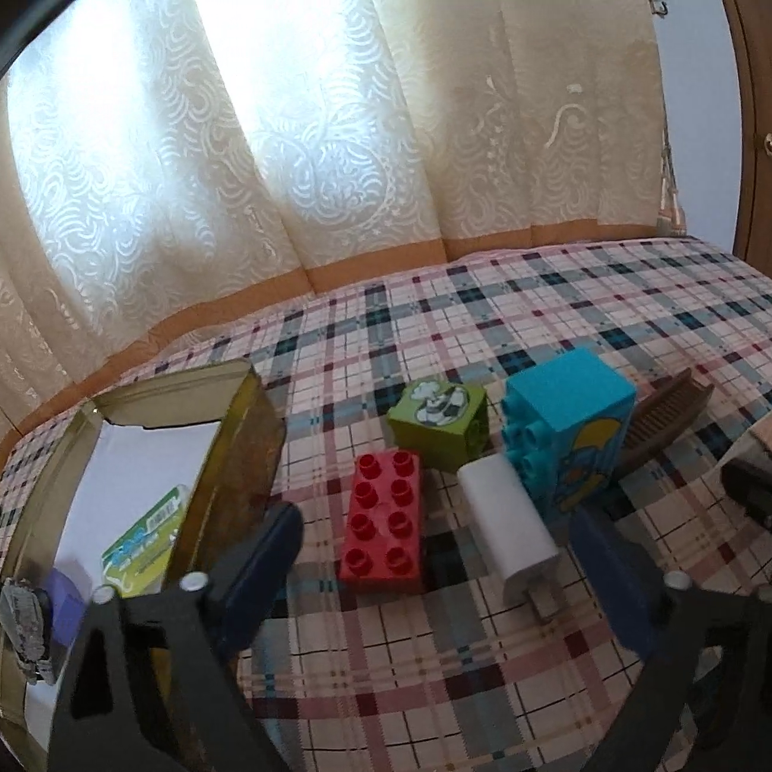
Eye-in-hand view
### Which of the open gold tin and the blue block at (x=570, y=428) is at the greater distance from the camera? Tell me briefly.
Farther: the open gold tin

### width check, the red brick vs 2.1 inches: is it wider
no

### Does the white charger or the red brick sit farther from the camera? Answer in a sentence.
The red brick is the farther one.

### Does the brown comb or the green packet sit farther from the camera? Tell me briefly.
The brown comb.

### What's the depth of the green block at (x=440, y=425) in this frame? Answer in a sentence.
I'd say 6.3 inches.

